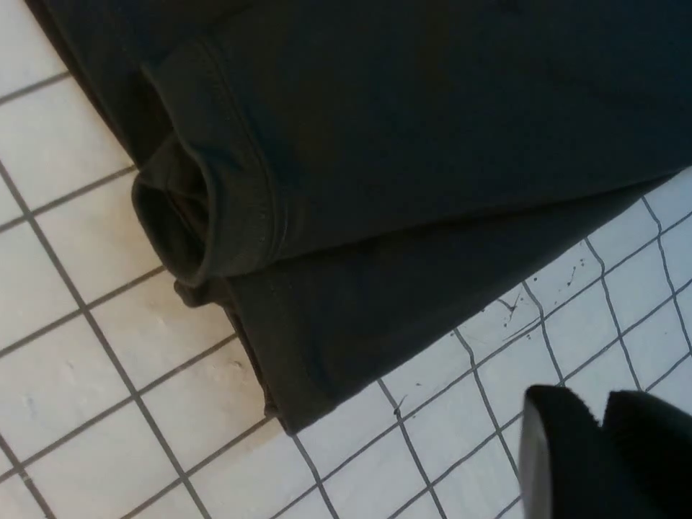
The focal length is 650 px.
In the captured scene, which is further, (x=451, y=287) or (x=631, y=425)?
(x=451, y=287)

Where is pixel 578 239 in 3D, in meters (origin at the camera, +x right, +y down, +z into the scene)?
(0.115, -0.010, 0.324)

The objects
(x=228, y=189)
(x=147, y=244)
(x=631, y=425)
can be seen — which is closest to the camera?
(x=631, y=425)

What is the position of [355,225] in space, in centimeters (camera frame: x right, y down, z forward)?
(0.3, -1.2, 22.6)

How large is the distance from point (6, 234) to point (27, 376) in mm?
53

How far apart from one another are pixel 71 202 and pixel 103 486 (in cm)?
11.1

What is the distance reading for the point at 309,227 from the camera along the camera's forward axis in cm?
21.5

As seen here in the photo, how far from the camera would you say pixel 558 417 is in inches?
4.01

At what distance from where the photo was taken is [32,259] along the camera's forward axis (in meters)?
0.24

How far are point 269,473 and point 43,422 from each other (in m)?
0.10

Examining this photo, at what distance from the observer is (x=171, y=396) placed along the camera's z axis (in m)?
0.27

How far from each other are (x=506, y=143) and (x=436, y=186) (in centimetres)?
4.2

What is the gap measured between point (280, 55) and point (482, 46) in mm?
86

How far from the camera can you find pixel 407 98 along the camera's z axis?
0.806 feet

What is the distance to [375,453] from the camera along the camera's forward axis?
1.010 ft

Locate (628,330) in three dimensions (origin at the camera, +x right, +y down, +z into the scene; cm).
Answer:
(16.3, 4.1, 37.7)

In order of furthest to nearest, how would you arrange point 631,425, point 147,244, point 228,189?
point 147,244 → point 228,189 → point 631,425

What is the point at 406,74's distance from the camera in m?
0.25

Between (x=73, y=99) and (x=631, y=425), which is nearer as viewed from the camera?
(x=631, y=425)

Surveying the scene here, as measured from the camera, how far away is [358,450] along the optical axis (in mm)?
304

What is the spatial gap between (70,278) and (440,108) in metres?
0.15

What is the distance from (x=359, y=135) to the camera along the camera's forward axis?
23.1 centimetres
